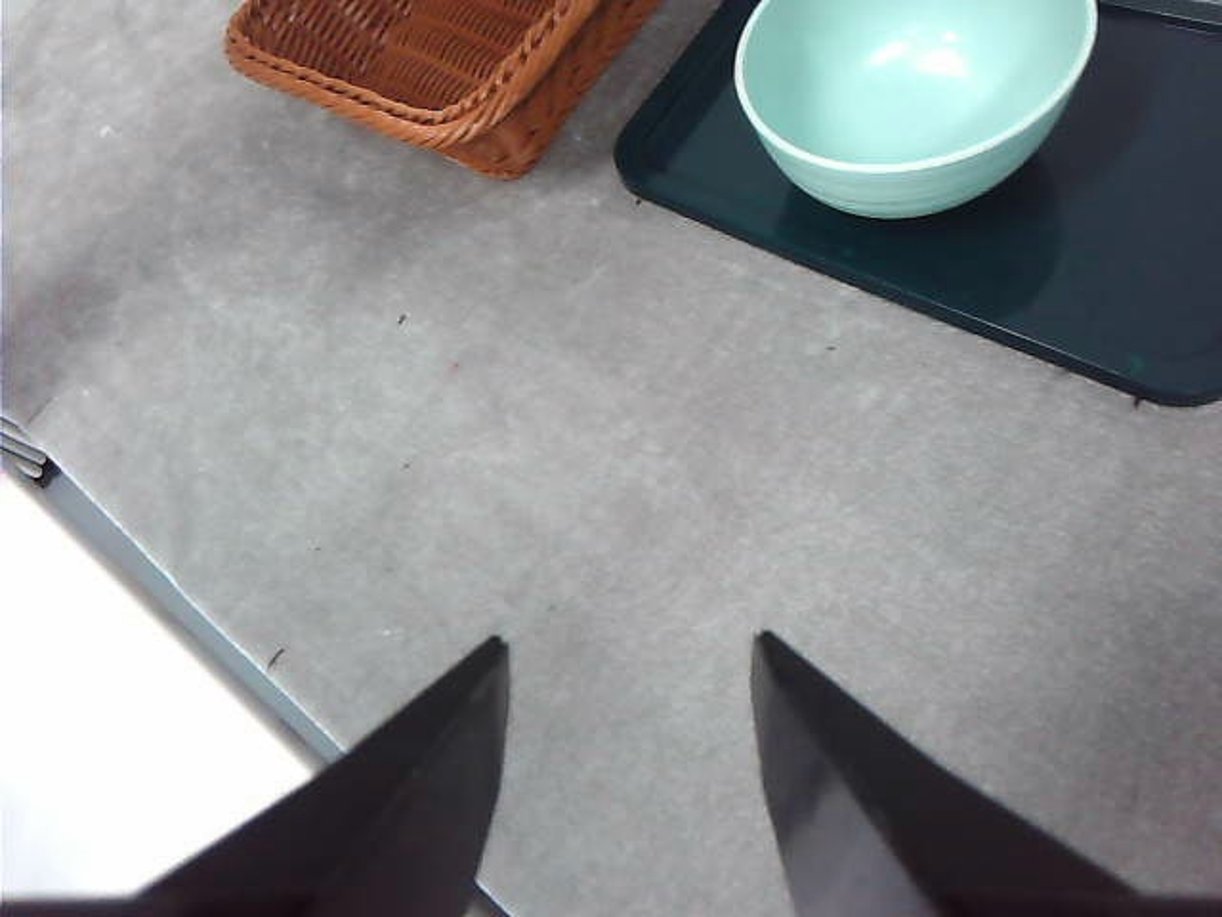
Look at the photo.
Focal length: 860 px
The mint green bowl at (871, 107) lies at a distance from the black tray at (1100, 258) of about 11 cm.
